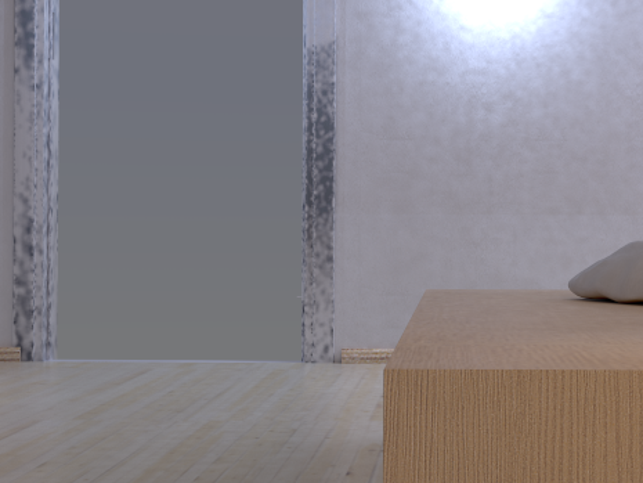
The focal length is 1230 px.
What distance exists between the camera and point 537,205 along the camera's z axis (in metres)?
3.89

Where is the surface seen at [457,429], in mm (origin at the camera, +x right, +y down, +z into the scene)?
(122, 169, 1098)

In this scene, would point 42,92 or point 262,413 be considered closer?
point 262,413

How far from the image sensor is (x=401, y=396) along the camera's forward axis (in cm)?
110

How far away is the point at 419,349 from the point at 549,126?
2.72m

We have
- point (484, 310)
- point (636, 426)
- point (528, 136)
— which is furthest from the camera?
point (528, 136)

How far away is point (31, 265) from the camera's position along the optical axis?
13.3 feet

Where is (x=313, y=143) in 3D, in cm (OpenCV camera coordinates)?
(-2, -32, 396)

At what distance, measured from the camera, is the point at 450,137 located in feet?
12.9

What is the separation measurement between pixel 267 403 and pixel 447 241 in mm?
1083

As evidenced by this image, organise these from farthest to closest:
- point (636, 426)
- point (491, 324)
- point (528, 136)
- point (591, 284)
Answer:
point (528, 136), point (591, 284), point (491, 324), point (636, 426)

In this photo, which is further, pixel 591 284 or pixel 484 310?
pixel 591 284

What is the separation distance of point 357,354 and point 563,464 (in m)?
2.86

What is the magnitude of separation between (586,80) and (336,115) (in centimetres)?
81

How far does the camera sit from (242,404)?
3052 millimetres

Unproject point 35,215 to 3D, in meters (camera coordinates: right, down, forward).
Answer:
(-0.91, -0.09, 4.07)

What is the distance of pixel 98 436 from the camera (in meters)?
2.61

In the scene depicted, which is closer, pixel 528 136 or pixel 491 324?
pixel 491 324

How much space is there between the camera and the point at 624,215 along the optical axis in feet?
12.7

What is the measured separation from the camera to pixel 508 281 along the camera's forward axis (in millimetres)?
3903

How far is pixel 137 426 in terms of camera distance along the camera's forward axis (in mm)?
2733

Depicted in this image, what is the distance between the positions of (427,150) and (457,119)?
0.14m

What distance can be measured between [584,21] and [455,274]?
3.00 feet
